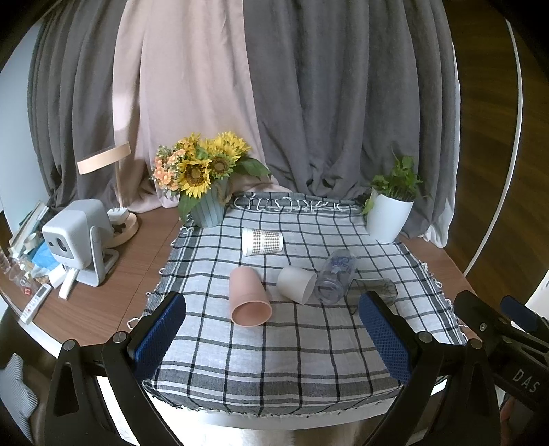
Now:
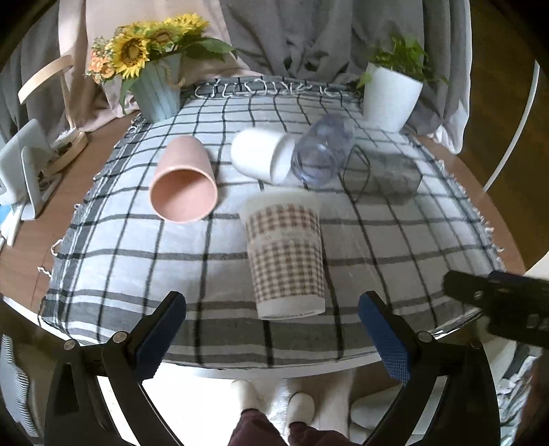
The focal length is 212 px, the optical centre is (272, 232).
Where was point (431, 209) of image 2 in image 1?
[407, 310]
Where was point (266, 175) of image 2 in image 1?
[299, 301]
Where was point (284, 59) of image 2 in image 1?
[307, 180]
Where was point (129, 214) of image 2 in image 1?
[204, 314]
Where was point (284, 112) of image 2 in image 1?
[306, 233]
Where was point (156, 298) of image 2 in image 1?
[235, 371]
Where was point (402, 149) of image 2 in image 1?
[393, 260]
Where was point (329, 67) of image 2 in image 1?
[342, 187]
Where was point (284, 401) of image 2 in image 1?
out of view
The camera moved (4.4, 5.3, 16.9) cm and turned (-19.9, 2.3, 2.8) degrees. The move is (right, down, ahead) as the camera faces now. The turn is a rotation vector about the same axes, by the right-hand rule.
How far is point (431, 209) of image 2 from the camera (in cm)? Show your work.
In image 1: (407, 310)
Lens distortion: too large to triangulate
Depth ≈ 25.8 cm
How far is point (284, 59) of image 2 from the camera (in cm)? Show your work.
In image 1: (307, 180)
Lens distortion: too large to triangulate
Depth ≈ 42.0 cm
